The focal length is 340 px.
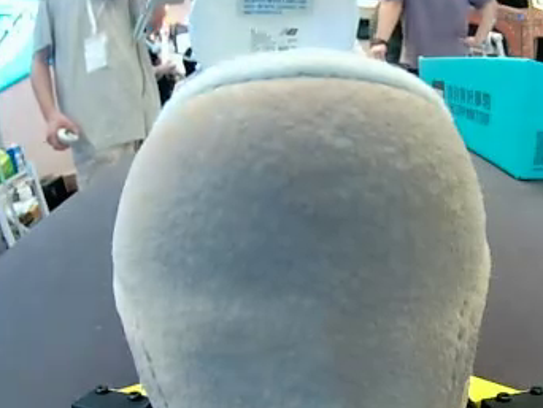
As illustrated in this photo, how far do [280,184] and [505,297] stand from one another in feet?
0.567

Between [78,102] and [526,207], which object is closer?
[526,207]

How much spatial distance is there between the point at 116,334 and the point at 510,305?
23.0 centimetres

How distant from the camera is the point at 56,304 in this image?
216 mm

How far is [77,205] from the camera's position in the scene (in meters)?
0.455

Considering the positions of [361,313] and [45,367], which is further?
[45,367]

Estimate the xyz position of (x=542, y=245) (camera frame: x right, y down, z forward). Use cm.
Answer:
(19.9, 2.4, 18.7)

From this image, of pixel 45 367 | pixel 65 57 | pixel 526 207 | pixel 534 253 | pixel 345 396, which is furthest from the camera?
pixel 65 57

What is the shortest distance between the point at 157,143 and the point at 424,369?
0.196ft

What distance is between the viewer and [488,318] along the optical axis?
139 millimetres

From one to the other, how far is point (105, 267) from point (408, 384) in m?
0.267

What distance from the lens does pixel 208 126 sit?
5.1 cm

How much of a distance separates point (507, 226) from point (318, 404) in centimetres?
25.0

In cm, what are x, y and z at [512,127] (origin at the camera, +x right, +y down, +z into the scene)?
(27.3, -10.1, 31.1)

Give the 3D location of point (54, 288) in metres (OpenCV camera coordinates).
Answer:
(-0.191, 0.063, 0.239)

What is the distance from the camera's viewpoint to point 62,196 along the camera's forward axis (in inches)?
89.59

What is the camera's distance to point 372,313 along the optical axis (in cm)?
4.7

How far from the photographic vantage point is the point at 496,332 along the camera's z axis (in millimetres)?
129

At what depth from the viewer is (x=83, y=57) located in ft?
2.914

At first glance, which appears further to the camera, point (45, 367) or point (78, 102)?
point (78, 102)

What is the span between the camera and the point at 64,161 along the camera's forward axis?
2.584 m

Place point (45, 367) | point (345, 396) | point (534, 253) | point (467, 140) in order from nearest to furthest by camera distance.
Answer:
1. point (345, 396)
2. point (45, 367)
3. point (534, 253)
4. point (467, 140)

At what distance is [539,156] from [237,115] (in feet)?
1.281
